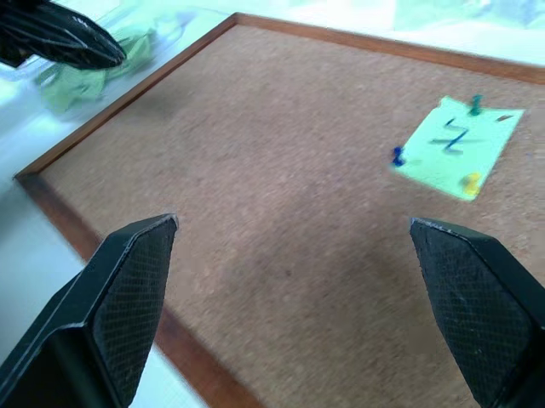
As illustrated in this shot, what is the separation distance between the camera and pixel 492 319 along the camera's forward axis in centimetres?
6.6

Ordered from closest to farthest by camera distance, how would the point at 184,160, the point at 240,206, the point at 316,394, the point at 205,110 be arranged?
1. the point at 316,394
2. the point at 240,206
3. the point at 184,160
4. the point at 205,110

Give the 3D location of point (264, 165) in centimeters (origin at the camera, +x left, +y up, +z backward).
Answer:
(0.3, 2.7, -23.8)

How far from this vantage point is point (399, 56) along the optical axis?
268mm

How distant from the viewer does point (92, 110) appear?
0.357 m

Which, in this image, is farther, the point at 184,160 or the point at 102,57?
the point at 184,160

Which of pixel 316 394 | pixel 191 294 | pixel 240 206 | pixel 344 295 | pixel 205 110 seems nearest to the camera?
pixel 316 394

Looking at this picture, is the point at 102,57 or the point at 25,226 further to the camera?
the point at 25,226

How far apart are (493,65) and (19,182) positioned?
40.6 cm

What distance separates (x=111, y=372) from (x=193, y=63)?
0.343m

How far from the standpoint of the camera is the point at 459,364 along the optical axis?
0.078 meters

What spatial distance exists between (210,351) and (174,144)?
0.172 m

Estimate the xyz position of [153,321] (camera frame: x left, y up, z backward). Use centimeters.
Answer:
(2.9, -3.0, -8.5)

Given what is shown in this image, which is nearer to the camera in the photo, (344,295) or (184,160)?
(344,295)

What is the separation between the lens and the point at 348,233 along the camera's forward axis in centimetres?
19.0

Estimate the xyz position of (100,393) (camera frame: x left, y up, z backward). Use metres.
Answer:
(0.031, -0.035, -0.061)

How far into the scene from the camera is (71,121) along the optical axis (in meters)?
0.355

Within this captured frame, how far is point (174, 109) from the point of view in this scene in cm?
31.0

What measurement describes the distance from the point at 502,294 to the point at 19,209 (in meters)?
0.347

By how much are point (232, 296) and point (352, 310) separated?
0.066 m

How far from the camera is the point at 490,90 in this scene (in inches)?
8.76

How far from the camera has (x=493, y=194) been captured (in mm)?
180

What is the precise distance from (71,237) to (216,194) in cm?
11.6
